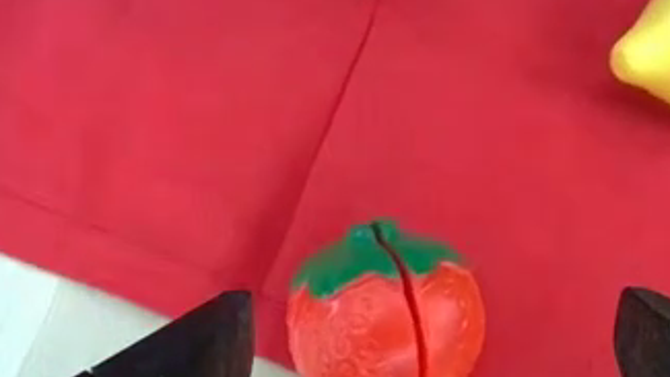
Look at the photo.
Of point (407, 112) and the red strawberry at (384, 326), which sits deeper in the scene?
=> Looks like point (407, 112).
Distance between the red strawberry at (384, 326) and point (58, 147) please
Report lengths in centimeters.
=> Approximately 10.0 cm.
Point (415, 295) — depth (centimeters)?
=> Around 12.7 cm.
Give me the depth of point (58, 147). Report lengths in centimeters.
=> Somewhere near 17.3 cm.
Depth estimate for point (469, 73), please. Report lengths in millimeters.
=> Roughly 188 mm.
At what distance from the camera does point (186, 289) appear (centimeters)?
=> Approximately 16.7 cm.
